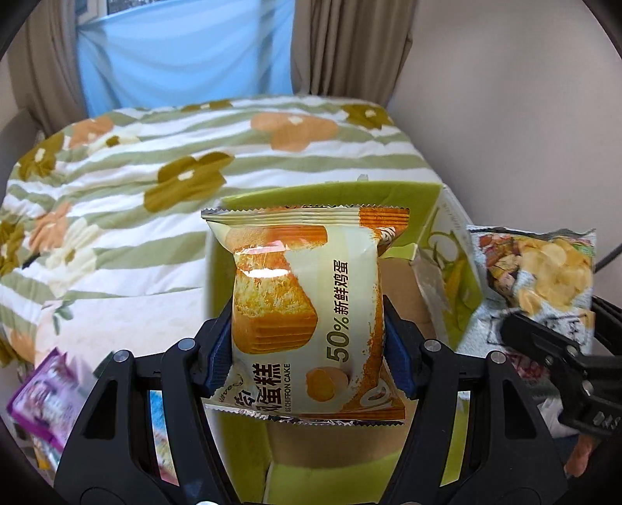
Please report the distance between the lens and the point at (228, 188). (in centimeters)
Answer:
60.3
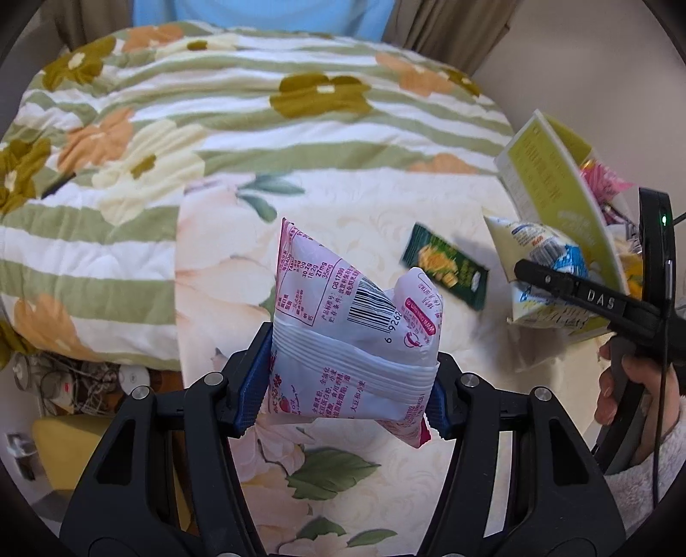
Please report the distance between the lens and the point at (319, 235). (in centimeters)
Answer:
22.3
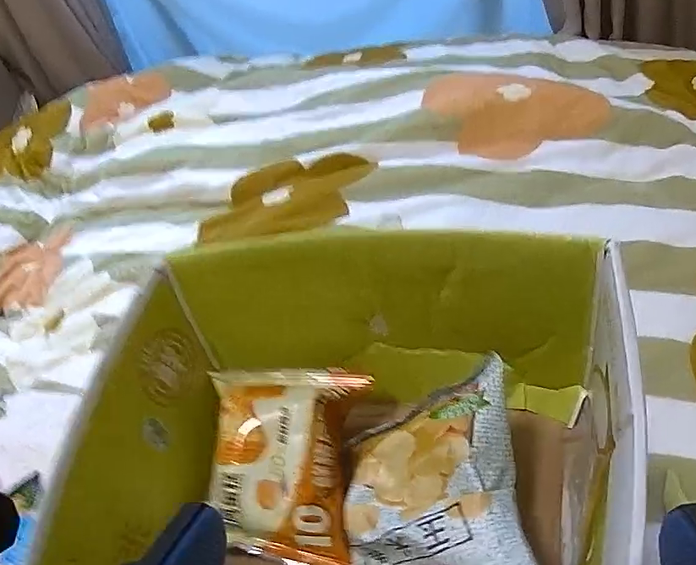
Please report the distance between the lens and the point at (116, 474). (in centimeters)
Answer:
24.6
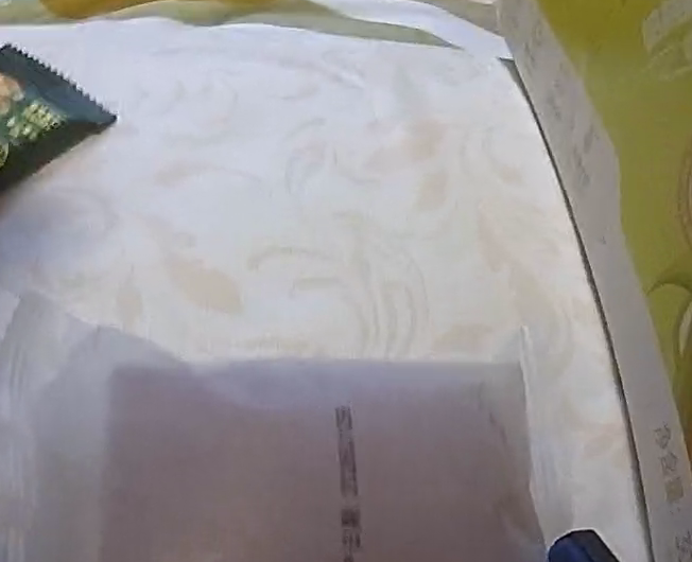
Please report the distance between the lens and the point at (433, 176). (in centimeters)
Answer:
19.9
